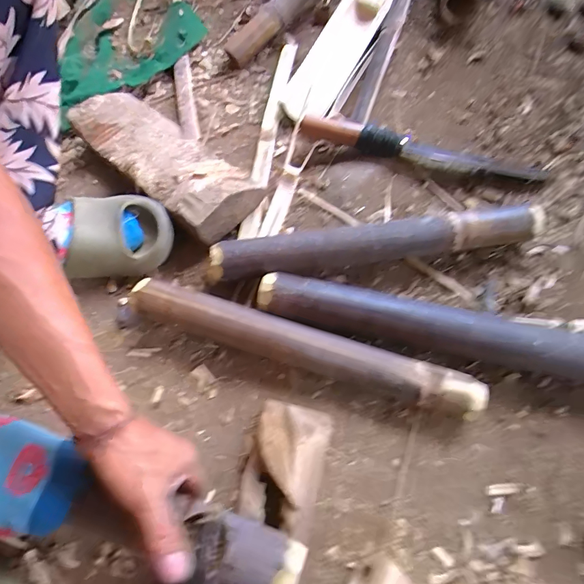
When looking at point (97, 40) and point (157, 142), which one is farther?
point (97, 40)

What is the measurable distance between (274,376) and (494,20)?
0.689 meters

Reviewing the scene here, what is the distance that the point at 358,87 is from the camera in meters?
0.573

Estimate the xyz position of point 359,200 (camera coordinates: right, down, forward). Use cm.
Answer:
(8.8, -12.0, 49.7)

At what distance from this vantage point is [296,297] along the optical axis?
16.17 inches

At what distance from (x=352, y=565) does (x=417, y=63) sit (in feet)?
2.243

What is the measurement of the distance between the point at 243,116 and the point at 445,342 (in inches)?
17.55

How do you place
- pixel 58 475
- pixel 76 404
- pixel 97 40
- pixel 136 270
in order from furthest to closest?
pixel 97 40 → pixel 136 270 → pixel 58 475 → pixel 76 404

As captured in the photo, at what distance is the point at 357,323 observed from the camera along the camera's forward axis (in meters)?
0.408

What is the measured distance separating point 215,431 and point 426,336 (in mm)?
245

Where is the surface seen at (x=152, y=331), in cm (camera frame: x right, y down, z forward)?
(-16.7, 4.7, 45.6)

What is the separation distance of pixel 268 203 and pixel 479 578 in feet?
1.527

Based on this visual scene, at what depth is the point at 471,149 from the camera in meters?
0.557

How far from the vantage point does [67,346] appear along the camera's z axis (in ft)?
0.866

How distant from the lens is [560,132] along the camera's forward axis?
55.0 centimetres

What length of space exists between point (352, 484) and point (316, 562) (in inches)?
2.95

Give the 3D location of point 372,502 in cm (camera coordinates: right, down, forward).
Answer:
(7.9, 20.5, 37.1)

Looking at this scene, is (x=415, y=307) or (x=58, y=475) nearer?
(x=58, y=475)

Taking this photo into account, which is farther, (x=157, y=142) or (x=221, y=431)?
(x=157, y=142)

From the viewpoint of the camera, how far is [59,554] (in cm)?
36.8

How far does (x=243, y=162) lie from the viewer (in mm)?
544

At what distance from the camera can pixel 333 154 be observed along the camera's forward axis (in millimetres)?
543

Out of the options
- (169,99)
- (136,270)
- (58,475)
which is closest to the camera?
(58,475)
